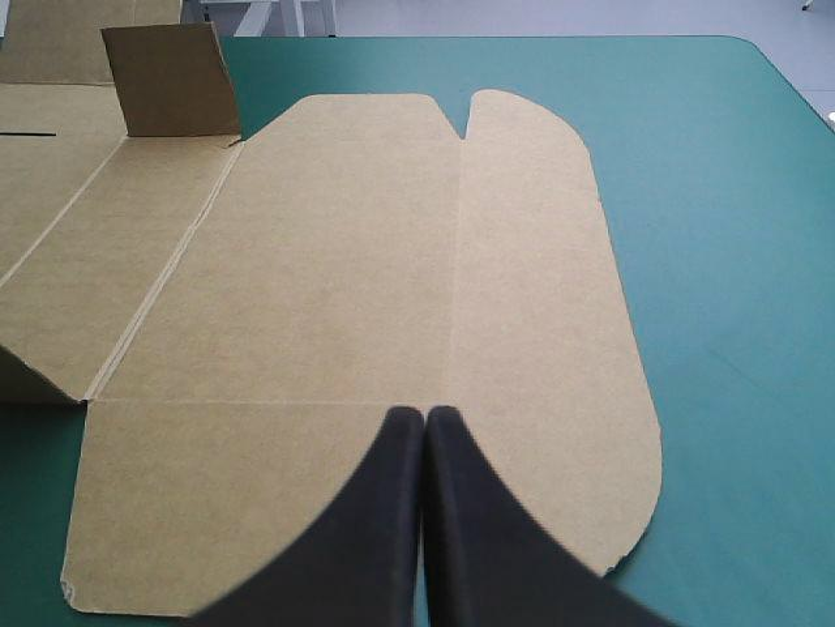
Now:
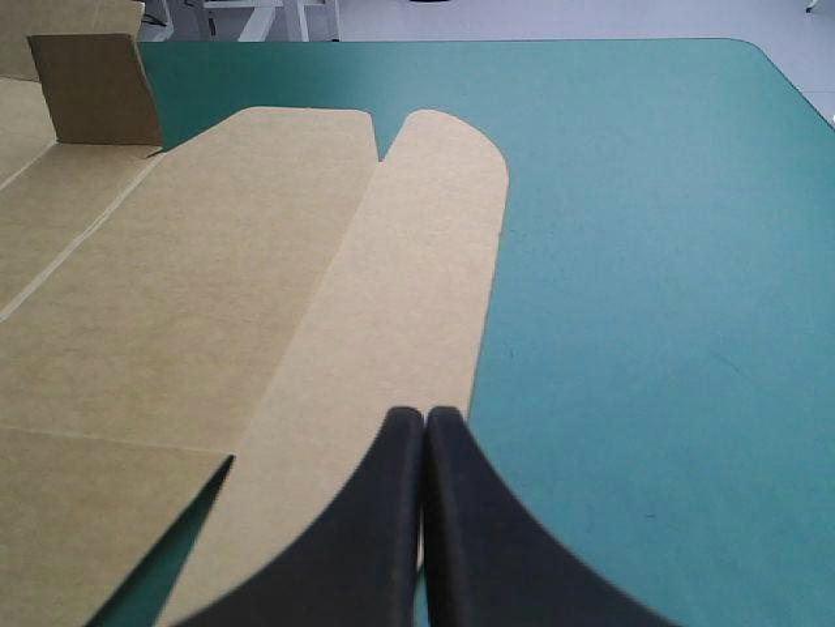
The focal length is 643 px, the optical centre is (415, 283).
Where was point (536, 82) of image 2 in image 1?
[535, 80]
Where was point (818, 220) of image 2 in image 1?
[816, 219]
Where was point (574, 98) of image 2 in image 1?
[573, 96]
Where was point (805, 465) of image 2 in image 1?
[802, 464]
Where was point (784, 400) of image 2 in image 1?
[781, 399]
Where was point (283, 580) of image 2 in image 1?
on the gripper
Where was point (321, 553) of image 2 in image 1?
on the gripper
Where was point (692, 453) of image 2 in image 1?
[689, 452]
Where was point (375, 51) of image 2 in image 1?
[373, 47]
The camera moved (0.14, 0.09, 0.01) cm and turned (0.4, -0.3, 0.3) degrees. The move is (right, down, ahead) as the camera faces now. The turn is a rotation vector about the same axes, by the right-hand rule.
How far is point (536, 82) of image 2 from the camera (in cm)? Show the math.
Match in image 1: (535, 80)
Lens distortion: small
Corrected for the turn = (535, 80) rotated by (-0.4, 0.3, -0.3) degrees = (537, 84)
Parallax in y = 84 - 82 = 2 px, too small to triangulate
Depth by eye ≈ 50.2 cm
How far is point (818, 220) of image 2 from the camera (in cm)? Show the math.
Match in image 1: (816, 219)
Lens distortion: small
Corrected for the turn = (816, 219) rotated by (-0.4, 0.3, -0.3) degrees = (820, 221)
Parallax in x = 820 - 818 = 2 px, too small to triangulate
Depth by eye ≈ 36.2 cm
